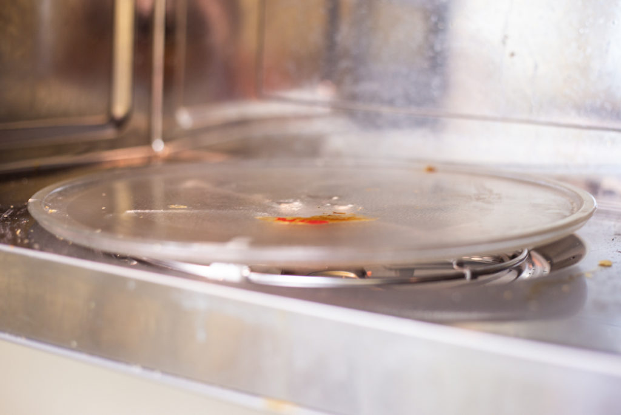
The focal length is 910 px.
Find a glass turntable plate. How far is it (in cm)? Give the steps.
Location: (307, 214)
Opposite edges: (28, 205), (594, 209)
Size in pixels = √((594 − 28)² + (209 − 205)²) = 566 px
True size ≈ 27.0 cm
Distance = focal length × true size / size in pixels = 910 × 27.0 / 566 = 43.4 cm
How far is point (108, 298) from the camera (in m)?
0.38
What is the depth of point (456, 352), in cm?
33.8
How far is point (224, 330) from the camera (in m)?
0.36
